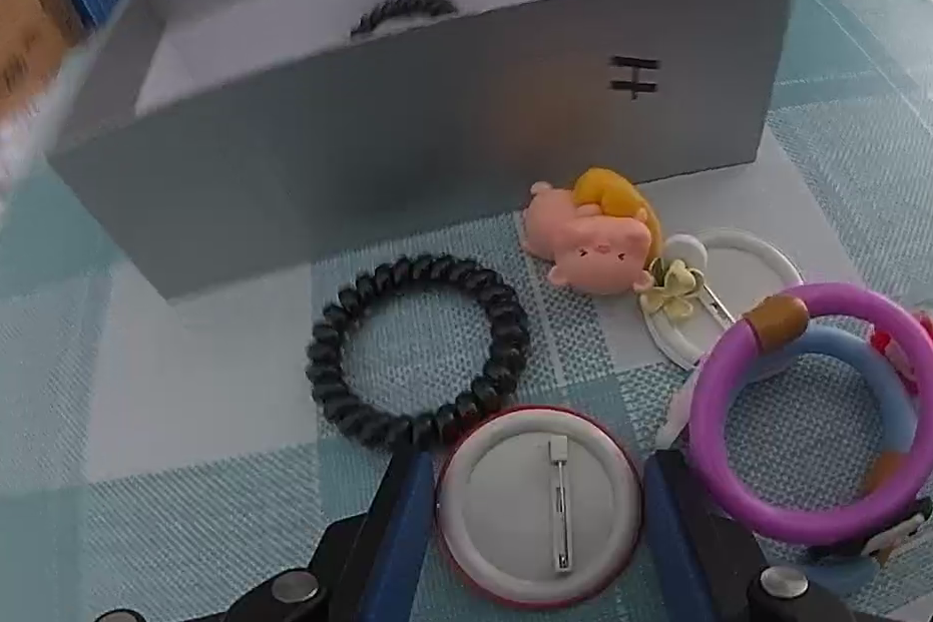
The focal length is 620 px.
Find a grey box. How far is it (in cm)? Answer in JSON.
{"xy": [231, 138], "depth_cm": 12.0}
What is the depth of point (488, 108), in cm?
13.3
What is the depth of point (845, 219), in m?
0.16
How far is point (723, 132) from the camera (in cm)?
15.6
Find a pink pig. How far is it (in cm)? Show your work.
Location: (598, 251)
Endpoints: (553, 249), (644, 259)
Span in the image = sqrt((644 - 553)**2 + (259 - 249)**2) = 92 px
Physical span ~ 2.0 cm
Distance from the camera = focal length * physical span / span in the image = 620 * 2.0 / 92 = 13.5 cm
